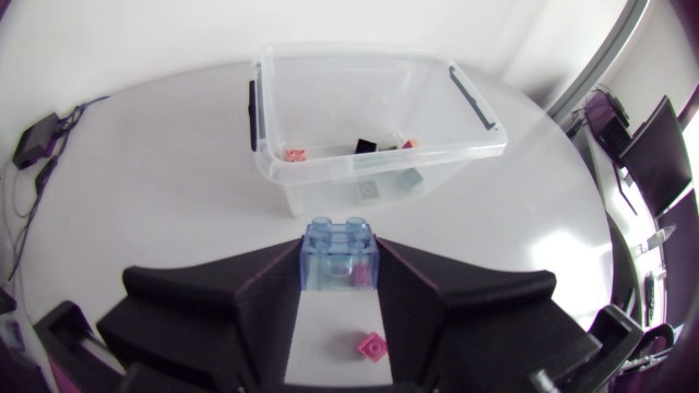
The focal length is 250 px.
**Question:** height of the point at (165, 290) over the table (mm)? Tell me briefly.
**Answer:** The point at (165, 290) is 288mm above the table.

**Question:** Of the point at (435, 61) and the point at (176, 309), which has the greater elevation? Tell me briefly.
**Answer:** Of the point at (435, 61) and the point at (176, 309), the point at (176, 309) is higher.

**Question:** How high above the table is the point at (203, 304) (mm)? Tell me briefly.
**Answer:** Measured up from the table, the point at (203, 304) is at 287mm.

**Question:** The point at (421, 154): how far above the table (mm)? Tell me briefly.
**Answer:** Measured up from the table, the point at (421, 154) is at 174mm.

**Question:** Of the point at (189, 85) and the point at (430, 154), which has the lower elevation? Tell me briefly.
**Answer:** The one that's lower is the point at (189, 85).

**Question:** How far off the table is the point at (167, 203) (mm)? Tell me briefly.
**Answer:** Relative to the table, the height of the point at (167, 203) is 0mm.

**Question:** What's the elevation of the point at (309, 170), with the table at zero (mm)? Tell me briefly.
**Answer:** The point at (309, 170) is 172mm above the table.

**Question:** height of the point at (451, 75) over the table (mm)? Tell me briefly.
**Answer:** Measured up from the table, the point at (451, 75) is at 162mm.

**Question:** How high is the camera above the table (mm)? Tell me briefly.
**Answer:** The lens's height over the table is 336mm.

